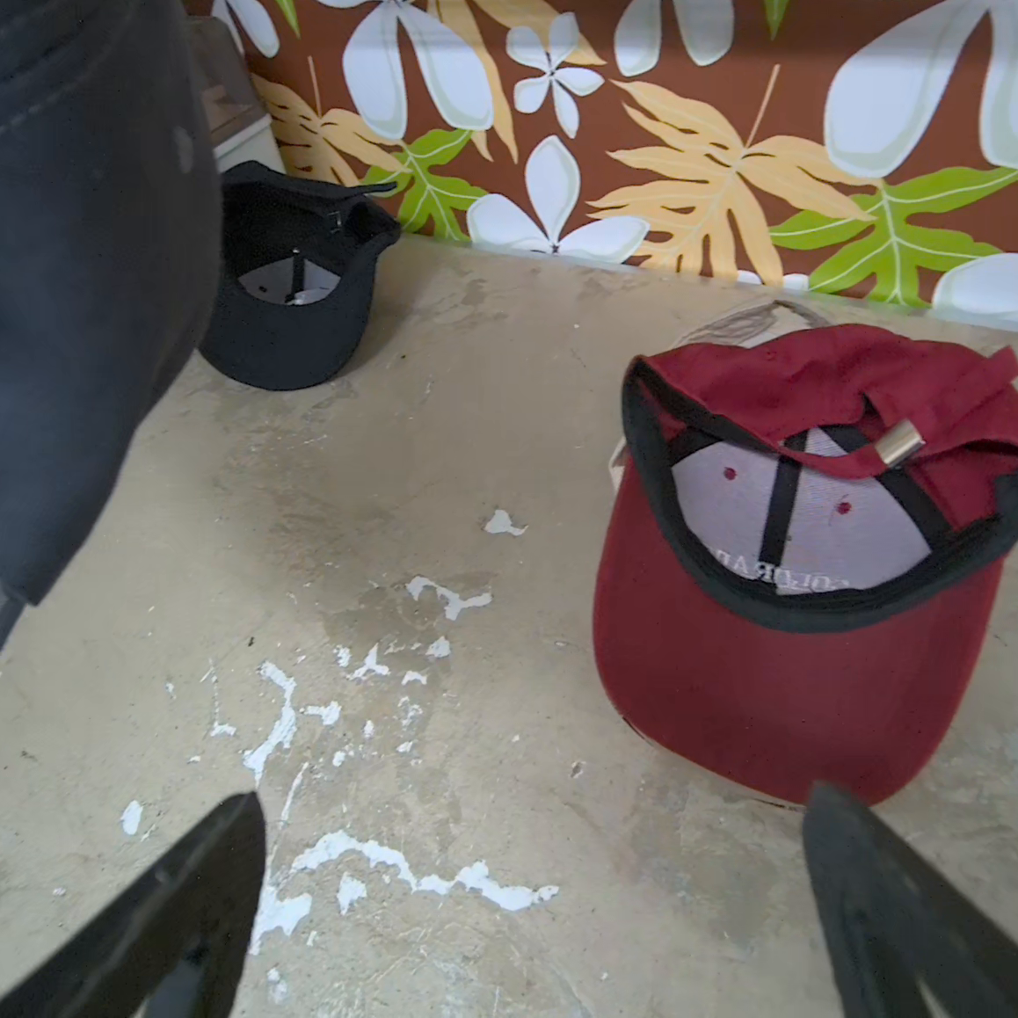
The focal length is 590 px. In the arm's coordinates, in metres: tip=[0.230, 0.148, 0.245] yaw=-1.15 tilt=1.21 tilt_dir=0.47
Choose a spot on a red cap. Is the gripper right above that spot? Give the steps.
Red cap: pixel (786, 695)
Going straight down, the gripper lands at: (594, 983)
Offset right in the image ≈ 0.100 m
Offset up in the image ≈ 0.099 m
Image right, in the arm's axes = (cos(yaw), sin(yaw)) = (cos(-1.15), sin(-1.15)) = (0.408, -0.913)
Image up, in the arm's axes = (-sin(yaw), cos(yaw)) = (0.913, 0.408)
Move = offset right · image right + offset up · image up = 0.100 · (0.408, -0.913) + 0.099 · (0.913, 0.408) = (0.131, -0.051) m
New position = tip + move = (0.230, 0.148) + (0.131, -0.051) = (0.361, 0.097) m
Distance to move = √(0.131² + (-0.051)²) = 0.141 m
Lined up (within 0.02 m)? 0.141 ≥ 0.02, so no
